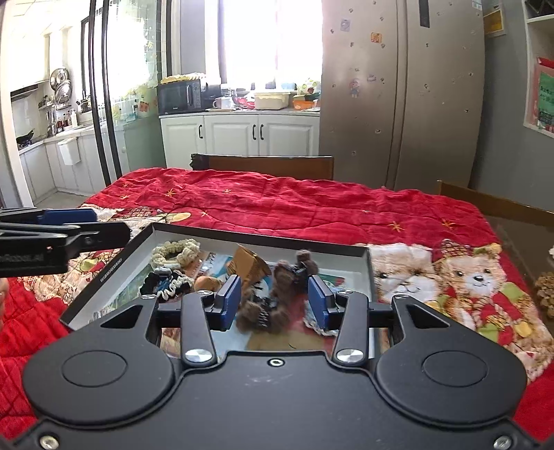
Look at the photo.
Camera distance of pixel (186, 63)? [inches] A rough figure will do. Digits only.
79
Distance from pixel (307, 42) to pixel (186, 63)? [inches] A rough figure will do. Digits only.
45
How far is pixel (307, 42) from me, looking through this camera? [inches] A rough figure will do. Digits only.
68
checking depth order, pixel (168, 234) or pixel (66, 110) nearer the camera?
pixel (168, 234)
Depth estimate for pixel (322, 182), please. [inches] A rough figure will do. Digits only.
22
How far would I have to move to get from pixel (322, 182) to pixel (168, 234) in a straight line? [inches] A rough figure will do. Digits only.
14
